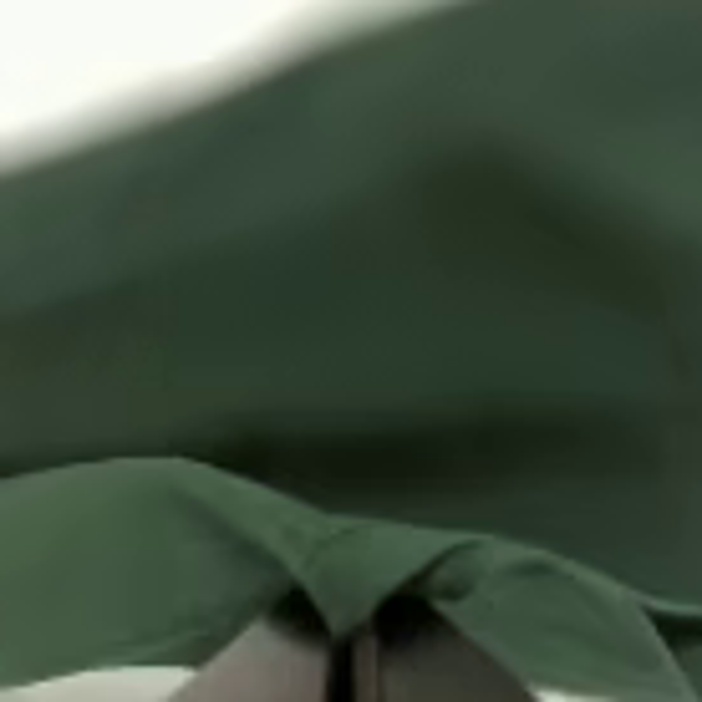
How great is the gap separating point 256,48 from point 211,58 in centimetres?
1.8

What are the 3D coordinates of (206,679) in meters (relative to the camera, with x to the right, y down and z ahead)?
(-0.018, 0.040, 0.142)

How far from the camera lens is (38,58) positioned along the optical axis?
1.380ft

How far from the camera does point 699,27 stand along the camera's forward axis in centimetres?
30.3

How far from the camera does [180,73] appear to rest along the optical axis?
1.270ft

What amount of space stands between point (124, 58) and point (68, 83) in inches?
1.04

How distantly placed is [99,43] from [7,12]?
47 mm

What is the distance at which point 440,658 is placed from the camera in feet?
0.495

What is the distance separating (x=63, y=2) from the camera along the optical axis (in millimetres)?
416

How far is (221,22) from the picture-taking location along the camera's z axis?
1.246ft

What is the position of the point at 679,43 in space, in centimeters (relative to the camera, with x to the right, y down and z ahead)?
(8.5, -8.0, 30.5)

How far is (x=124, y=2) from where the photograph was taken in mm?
401

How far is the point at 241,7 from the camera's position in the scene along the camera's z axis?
37.6 centimetres

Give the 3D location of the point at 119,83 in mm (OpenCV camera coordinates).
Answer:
(-79, -92, 401)

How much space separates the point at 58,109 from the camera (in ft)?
1.358
